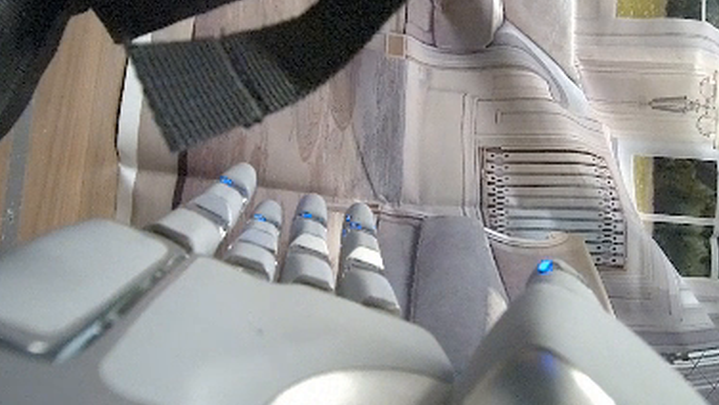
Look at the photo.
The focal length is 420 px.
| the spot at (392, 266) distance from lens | 18.6 in |
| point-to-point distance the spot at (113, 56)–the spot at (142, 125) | 2.5 in |
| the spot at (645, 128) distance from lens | 24.6 in |
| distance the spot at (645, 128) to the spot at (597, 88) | 3.6 in |
